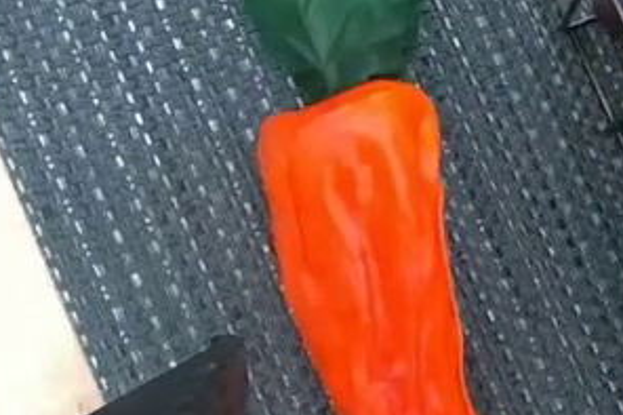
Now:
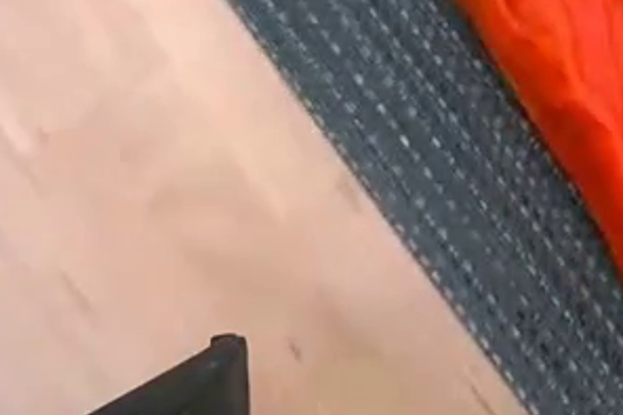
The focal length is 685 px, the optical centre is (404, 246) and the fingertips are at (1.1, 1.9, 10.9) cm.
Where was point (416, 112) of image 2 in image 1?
[196, 334]
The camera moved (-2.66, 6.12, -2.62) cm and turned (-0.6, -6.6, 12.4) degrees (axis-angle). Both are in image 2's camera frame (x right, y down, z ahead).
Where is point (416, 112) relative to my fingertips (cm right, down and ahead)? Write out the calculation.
In image 1: (196, 334)
Lens distortion: small
With the camera's turn undone = (196, 334) rotated by (0.6, 6.6, -12.4) degrees = (301, 358)
Disparity in y = 358 - 112 = 246 px
Pixels from centre = 358 - 246 = 112 px
Depth = (focal length * move down - pixels from centre * move ahead) / disparity = (685 * 6.12 - 112 * (-2.62)) / 246 = (4192.2 - (-293.44)) / 246 = 4485.64 / 246 = 18.2 cm
Right of the camera = (x - centre x) * depth / focal length = (416 - 404) * 18.2 / 685 = 0.3 cm
Down from the camera = (y - centre y) * depth / focal length = (112 - 246) * 18.2 / 685 = -3.6 cm
Offset = (right, down, depth) - fingertips = (0.3, -3.6, 18.2) - (1.1, 1.9, 10.9) = (-0.8, -5.5, 7.3) cm
Is that point where the fingertips would close? no
